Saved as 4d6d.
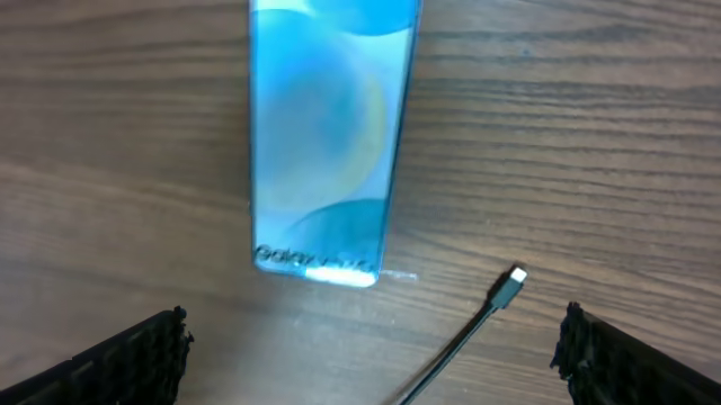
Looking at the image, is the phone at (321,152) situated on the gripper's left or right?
left
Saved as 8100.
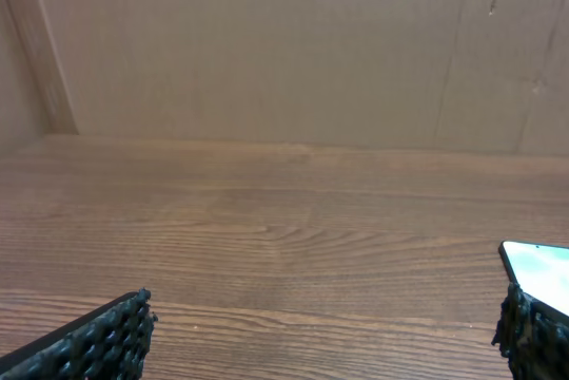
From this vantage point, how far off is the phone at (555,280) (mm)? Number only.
326
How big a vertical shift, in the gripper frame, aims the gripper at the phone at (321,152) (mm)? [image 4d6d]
up: 13
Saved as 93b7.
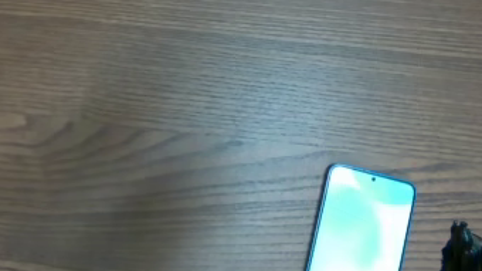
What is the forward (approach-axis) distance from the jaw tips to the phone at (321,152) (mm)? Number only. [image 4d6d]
109
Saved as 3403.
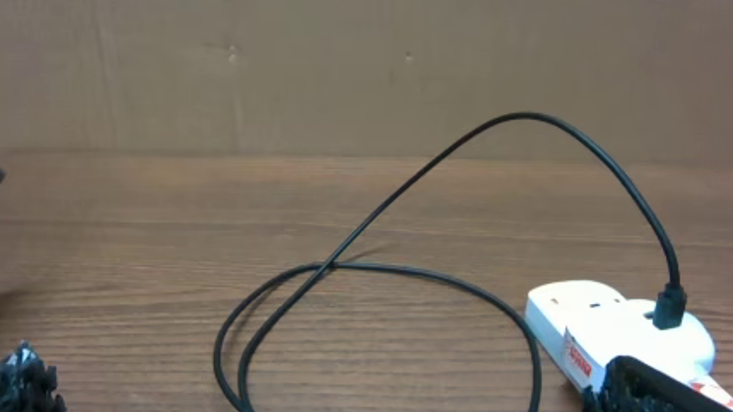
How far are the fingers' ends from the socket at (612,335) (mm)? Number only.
246
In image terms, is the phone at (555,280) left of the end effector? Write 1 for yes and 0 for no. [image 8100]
0
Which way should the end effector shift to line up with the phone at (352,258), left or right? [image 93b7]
right
